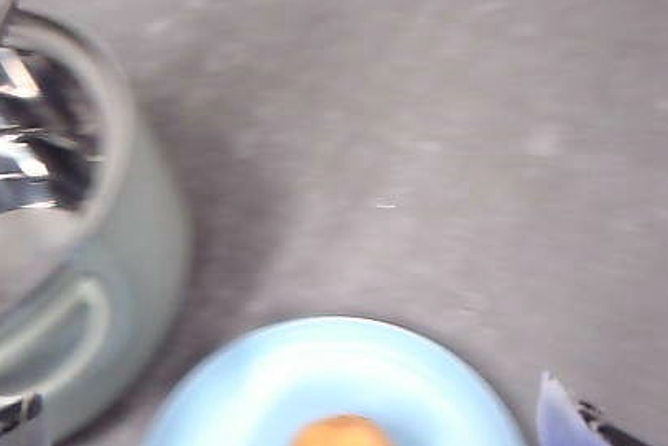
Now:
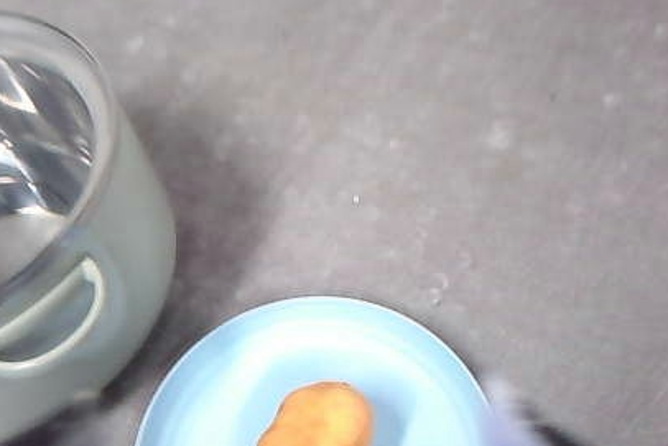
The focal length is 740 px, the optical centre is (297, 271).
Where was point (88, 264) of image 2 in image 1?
[90, 285]
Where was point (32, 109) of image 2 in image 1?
[41, 99]
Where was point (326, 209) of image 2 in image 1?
[353, 217]
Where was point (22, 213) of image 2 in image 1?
[26, 209]
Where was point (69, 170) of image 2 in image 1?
[79, 167]
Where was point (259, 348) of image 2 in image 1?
[274, 369]
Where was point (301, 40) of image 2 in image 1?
[335, 28]
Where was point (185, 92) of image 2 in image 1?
[208, 82]
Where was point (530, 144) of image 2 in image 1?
[580, 152]
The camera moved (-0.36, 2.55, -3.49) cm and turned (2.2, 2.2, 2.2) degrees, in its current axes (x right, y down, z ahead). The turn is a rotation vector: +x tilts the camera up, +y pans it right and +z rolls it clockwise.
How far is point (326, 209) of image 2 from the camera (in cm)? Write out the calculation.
Match in image 1: (353, 217)
Lens distortion: small
Corrected for the turn = (353, 217) rotated by (-2.2, -2.2, -2.2) degrees = (323, 244)
Shift in y = 244 - 209 = 35 px
Pixels from centre = 244 - 271 = -27 px
Depth = (focal length × move down - pixels from centre × move ahead) / shift = (740 × 2.55 - (-27) × (-3.49)) / 35 = (1887 - 94.23) / 35 = 1792.77 / 35 = 51.2 cm
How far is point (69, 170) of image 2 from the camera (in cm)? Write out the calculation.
Match in image 1: (79, 167)
Lens distortion: small
Corrected for the turn = (79, 167) rotated by (-2.2, -2.2, -2.2) degrees = (45, 204)
Shift in y = 204 - 170 = 34 px
Pixels from centre = 204 - 271 = -67 px
Depth = (focal length × move down - pixels from centre × move ahead) / shift = (740 × 2.55 - (-67) × (-3.49)) / 34 = (1887 - 233.83) / 34 = 1653.17 / 34 = 48.6 cm
